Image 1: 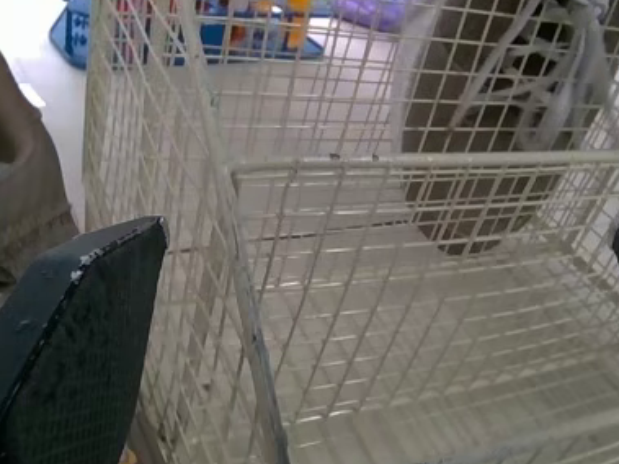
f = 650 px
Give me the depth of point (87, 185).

277 mm

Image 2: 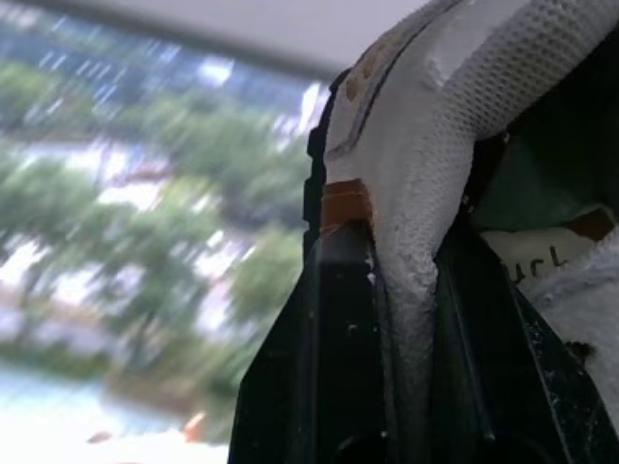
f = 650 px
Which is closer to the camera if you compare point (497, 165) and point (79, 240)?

Point (497, 165)

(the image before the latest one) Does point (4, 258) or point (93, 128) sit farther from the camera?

Point (93, 128)

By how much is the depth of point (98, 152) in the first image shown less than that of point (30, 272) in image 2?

531 mm

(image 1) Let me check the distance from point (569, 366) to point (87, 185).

237 mm

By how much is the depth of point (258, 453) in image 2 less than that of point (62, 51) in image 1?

374 mm

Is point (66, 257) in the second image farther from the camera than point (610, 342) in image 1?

Yes

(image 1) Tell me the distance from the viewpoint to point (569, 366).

303 mm

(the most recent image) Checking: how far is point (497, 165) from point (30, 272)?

776 mm

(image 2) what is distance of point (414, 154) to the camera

78 mm

